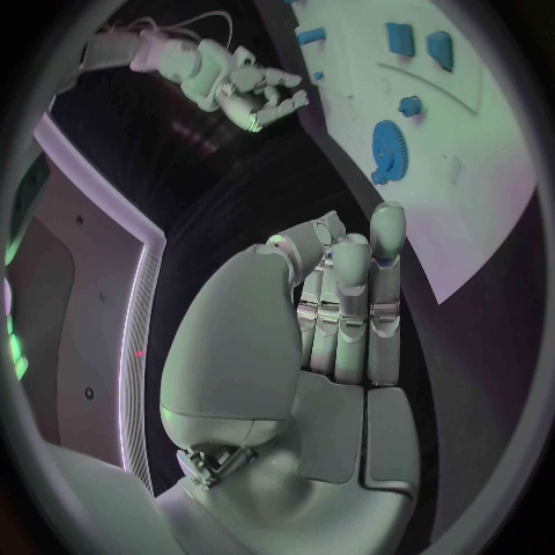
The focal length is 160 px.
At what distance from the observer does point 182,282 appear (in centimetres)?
103.3

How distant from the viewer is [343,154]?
0.950ft

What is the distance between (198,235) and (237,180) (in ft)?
1.457

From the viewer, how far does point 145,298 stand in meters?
1.201

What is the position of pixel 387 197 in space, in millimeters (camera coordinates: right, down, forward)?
(162, -97, 192)

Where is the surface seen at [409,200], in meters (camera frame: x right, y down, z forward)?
(0.158, -0.076, 0.145)

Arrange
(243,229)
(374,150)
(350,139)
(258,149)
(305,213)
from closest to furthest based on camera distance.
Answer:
(374,150), (350,139), (305,213), (243,229), (258,149)

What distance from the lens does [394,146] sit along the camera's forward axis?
0.408ft

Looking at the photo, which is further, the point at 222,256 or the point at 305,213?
the point at 222,256

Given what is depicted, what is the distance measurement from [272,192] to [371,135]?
2.288 ft

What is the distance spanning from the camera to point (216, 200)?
111.4 centimetres

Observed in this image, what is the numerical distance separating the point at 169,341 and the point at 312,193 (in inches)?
45.17

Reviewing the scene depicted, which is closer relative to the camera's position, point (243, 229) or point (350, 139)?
point (350, 139)

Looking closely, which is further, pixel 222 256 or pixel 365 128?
pixel 222 256

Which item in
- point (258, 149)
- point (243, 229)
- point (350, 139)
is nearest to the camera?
point (350, 139)

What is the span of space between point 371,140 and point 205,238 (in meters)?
1.084

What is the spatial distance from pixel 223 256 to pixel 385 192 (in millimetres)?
815

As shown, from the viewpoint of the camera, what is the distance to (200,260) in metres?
0.976

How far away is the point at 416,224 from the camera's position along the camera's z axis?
0.147 metres

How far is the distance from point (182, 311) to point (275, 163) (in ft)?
3.190

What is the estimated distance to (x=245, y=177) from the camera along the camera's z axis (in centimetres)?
100.2

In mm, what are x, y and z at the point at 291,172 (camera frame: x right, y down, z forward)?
(65, -459, 786)

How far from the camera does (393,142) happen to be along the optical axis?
124mm
